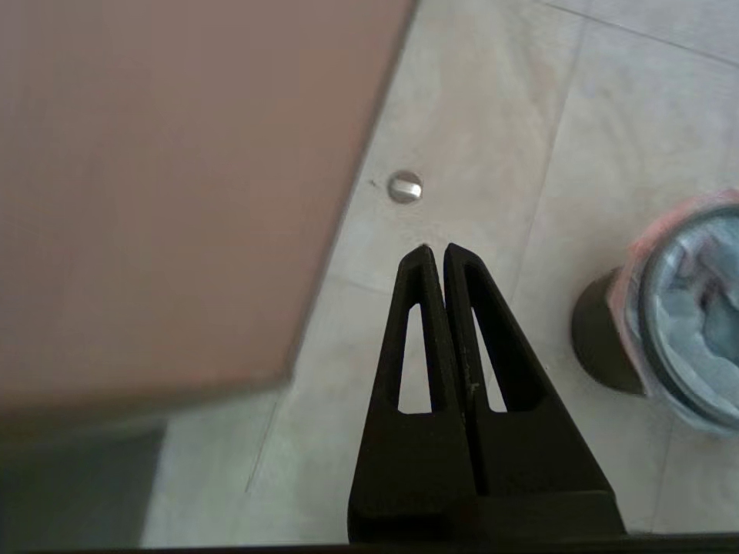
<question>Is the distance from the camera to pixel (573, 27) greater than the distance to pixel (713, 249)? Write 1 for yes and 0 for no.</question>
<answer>1</answer>
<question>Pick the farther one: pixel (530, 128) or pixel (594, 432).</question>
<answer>Pixel (530, 128).</answer>
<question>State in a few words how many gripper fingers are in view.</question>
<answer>Two gripper fingers</answer>
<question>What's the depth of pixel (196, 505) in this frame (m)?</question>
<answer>0.762 m.</answer>
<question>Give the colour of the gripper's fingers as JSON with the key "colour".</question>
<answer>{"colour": "black"}</answer>
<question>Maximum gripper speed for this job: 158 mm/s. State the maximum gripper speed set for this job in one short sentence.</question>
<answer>The maximum gripper speed is 158 mm/s.</answer>
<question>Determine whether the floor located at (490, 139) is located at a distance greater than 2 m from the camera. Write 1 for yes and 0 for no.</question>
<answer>0</answer>
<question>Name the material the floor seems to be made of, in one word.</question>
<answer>Tile</answer>
